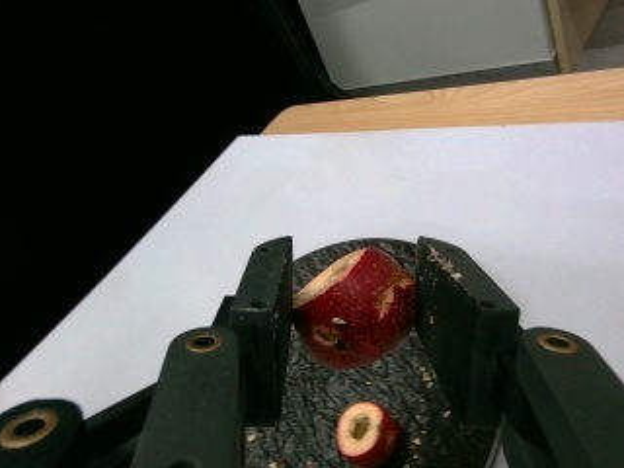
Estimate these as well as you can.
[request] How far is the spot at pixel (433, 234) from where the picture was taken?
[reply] 29.9 centimetres.
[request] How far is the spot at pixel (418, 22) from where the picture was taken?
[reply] 143.2 centimetres.
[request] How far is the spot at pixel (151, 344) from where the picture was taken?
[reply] 39.9 centimetres.
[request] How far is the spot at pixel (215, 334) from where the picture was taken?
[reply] 6.9 centimetres.
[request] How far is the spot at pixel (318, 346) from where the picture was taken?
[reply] 9.4 centimetres.
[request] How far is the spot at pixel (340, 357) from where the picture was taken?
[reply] 9.3 centimetres.
